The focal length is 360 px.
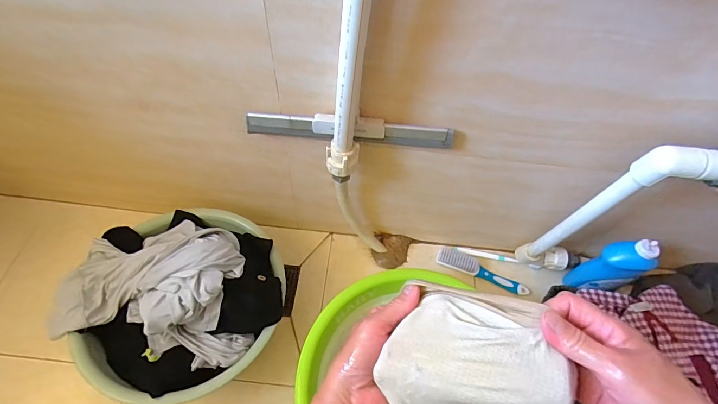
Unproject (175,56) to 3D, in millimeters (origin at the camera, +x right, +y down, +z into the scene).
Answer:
(-233, -185, 462)

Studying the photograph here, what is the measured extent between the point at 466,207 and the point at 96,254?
25.04 inches

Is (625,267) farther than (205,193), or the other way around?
(205,193)

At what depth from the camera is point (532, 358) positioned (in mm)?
277

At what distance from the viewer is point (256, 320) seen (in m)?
0.55

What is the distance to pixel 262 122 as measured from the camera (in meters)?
0.51

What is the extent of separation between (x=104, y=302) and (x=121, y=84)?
1.062 feet

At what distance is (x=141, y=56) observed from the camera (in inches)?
18.41

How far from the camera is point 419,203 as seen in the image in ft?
2.23

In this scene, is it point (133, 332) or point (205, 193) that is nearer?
point (133, 332)

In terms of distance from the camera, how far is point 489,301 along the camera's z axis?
12.33 inches

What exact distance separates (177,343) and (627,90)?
2.248 feet

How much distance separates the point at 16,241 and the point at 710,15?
3.676 feet

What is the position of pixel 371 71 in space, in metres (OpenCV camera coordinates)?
(0.015, -0.156, 0.437)

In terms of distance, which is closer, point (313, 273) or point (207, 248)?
point (207, 248)

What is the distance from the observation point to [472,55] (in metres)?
0.41

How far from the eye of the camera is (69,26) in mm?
456

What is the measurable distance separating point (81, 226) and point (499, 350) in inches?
32.18

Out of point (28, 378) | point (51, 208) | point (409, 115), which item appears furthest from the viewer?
point (51, 208)

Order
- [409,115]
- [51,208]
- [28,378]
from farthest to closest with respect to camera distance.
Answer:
1. [51,208]
2. [28,378]
3. [409,115]

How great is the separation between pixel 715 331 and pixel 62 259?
47.27 inches

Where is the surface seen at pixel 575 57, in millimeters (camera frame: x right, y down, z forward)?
(244, -163, 410)

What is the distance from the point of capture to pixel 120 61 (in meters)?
0.48
